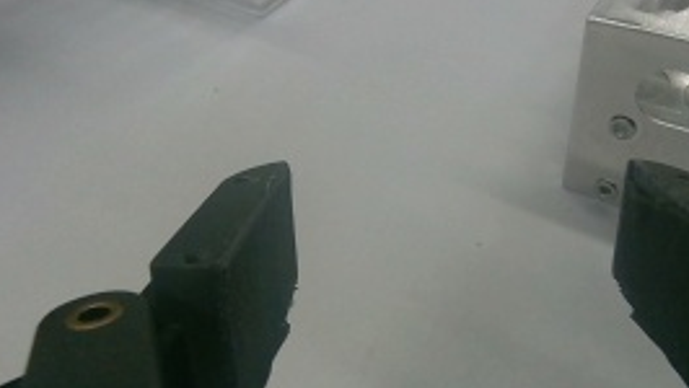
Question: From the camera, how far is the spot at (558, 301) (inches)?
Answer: 7.0

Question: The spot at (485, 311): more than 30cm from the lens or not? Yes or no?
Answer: no

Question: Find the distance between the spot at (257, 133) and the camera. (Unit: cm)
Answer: 26.0

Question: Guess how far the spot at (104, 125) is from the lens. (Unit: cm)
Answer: 28.4

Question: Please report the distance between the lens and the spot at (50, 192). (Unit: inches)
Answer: 10.2

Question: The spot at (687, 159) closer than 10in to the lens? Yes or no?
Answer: yes

